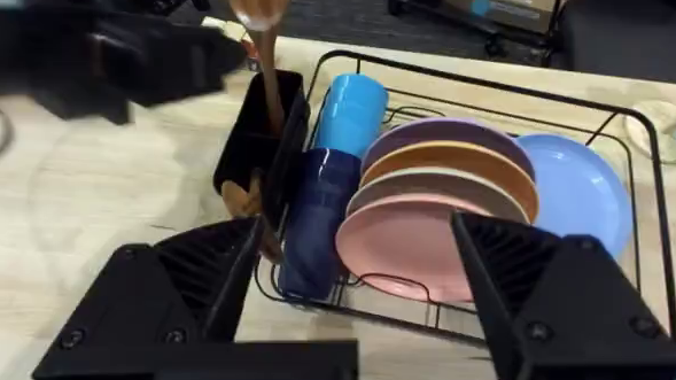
The camera sees the surface at x=194, y=5 at a depth of 176.2 centimetres.
The blue plate at pixel x=576, y=191 lies at roughly 50.9 centimetres from the camera.
In the comparison between the surface at x=668, y=47 and the surface at x=402, y=0, the closer to the camera is the surface at x=668, y=47.
From where the picture was taken, the surface at x=110, y=99 is about 24.9 centimetres away.
The surface at x=394, y=310 appears at a camera distance of 47.4 centimetres.
The vector from the blue plate at pixel x=576, y=191 to the surface at x=194, y=5 has a length of 172.3 centimetres.
The camera depth at the surface at x=518, y=162 is 38.3 centimetres.
The depth of the surface at x=627, y=234 is 47.0 centimetres.
